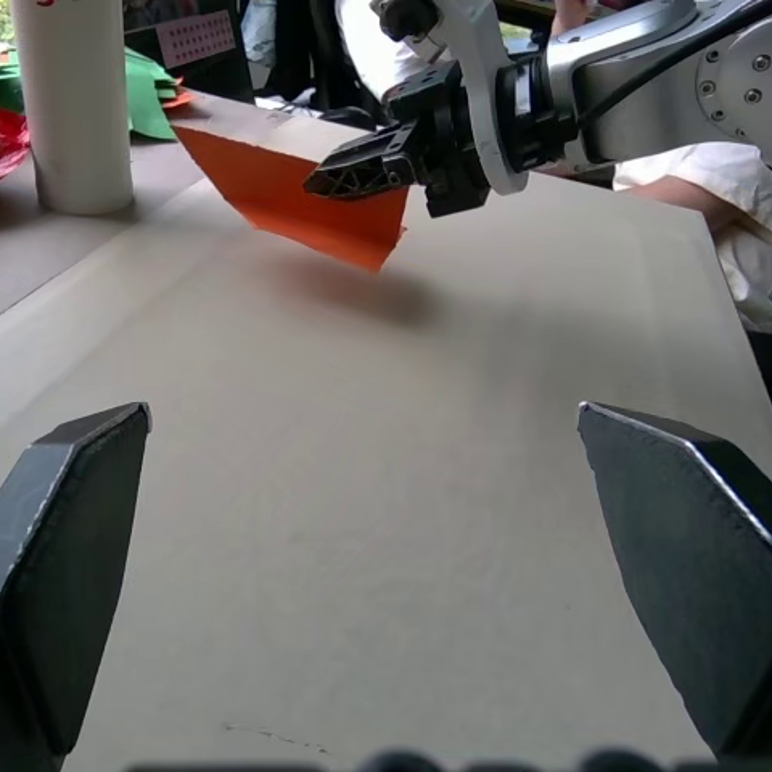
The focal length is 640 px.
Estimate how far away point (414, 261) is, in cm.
42.2
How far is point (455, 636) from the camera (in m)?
0.210
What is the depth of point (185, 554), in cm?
22.3
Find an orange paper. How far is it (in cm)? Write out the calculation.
Pixel: (258, 180)
Opposite edges: (208, 176), (399, 233)
Size in the image = √((399 - 208)² + (233 - 176)²) = 199 px
Real size ≈ 12.6 cm
Distance = focal length · real size / size in the image = 640 · 12.6 / 199 = 40.5 cm
